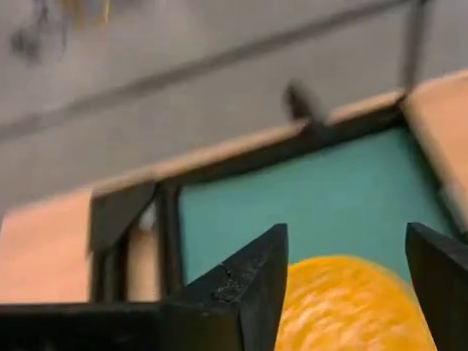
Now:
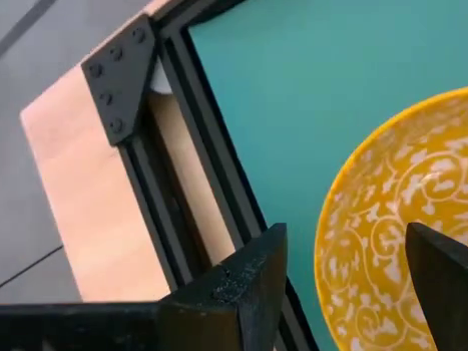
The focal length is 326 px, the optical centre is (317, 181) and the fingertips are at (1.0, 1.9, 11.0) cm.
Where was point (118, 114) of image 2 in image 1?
[103, 235]
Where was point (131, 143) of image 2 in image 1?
[105, 256]
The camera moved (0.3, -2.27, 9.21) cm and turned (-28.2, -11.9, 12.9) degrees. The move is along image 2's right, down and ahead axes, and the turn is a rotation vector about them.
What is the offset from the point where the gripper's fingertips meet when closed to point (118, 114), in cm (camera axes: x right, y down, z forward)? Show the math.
In image 1: (103, 235)
Lens distortion: small
With the camera's turn undone = (103, 235) rotated by (28.2, 11.9, -12.9) degrees = (186, 110)
Parallax in x = 186 − 118 = 68 px
Pixels from centre = 186 − 317 = -131 px
Depth = (focal length × move right − pixels from centre × move ahead) ÷ parallax = (326 × 0.3 − (-131) × 9.21) ÷ 68 = (97.8 − (-1206.51)) ÷ 68 = 1304.31 ÷ 68 = 19.2 cm
Right of the camera = (x − centre x) × depth ÷ focal length = (118 − 317) × 19.2 ÷ 326 = -11.7 cm
Down from the camera = (y − centre y) × depth ÷ focal length = (114 − 181) × 19.2 ÷ 326 = -3.9 cm
Offset = (right, down, depth) − fingertips = (-11.7, -3.9, 19.2) − (1.0, 1.9, 11.0) = (-12.7, -5.8, 8.2) cm
Between the fingers? no
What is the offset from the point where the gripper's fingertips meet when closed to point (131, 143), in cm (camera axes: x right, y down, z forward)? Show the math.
In image 1: (105, 256)
Lens distortion: small
With the camera's turn undone = (105, 256) rotated by (28.2, 11.9, -12.9) degrees = (196, 128)
Parallax in x = 196 − 131 = 65 px
Pixels from centre = 196 − 317 = -121 px
Depth = (focal length × move right − pixels from centre × move ahead) ÷ parallax = (326 × 0.3 − (-121) × 9.21) ÷ 65 = (97.8 − (-1114.41)) ÷ 65 = 1212.21 ÷ 65 = 18.6 cm
Right of the camera = (x − centre x) × depth ÷ focal length = (131 − 317) × 18.6 ÷ 326 = -10.6 cm
Down from the camera = (y − centre y) × depth ÷ focal length = (143 − 181) × 18.6 ÷ 326 = -2.2 cm
Offset = (right, down, depth) − fingertips = (-10.6, -2.2, 18.6) − (1.0, 1.9, 11.0) = (-11.6, -4.1, 7.6) cm
Between the fingers? no
